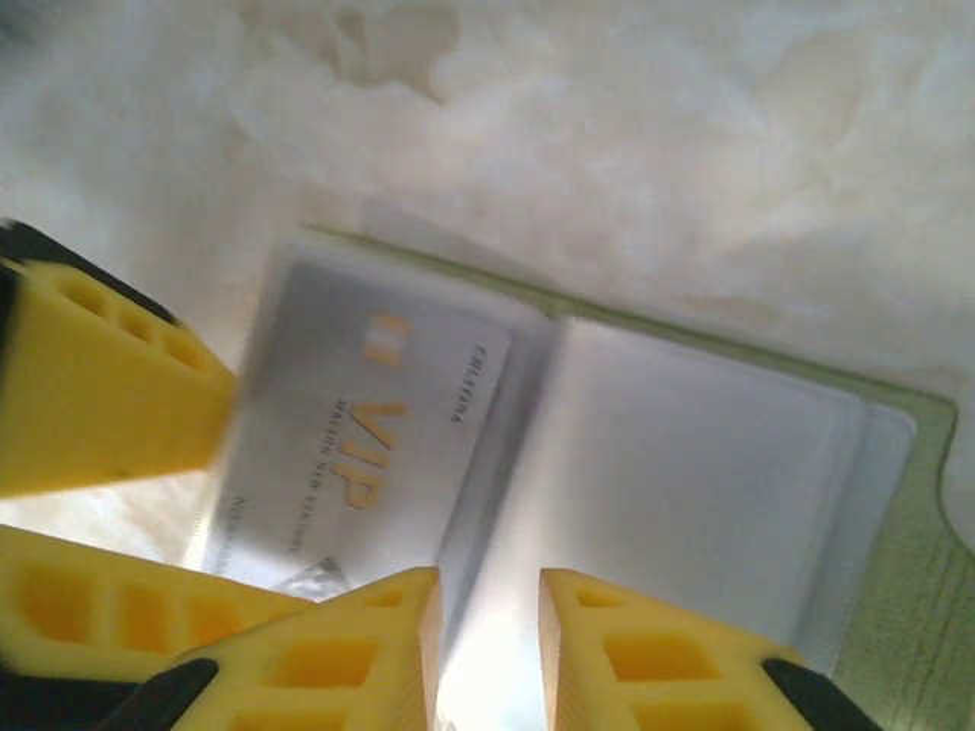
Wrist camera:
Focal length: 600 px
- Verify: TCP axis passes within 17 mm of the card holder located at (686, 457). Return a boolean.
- false
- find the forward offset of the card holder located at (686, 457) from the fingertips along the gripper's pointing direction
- It's 0.038 m.
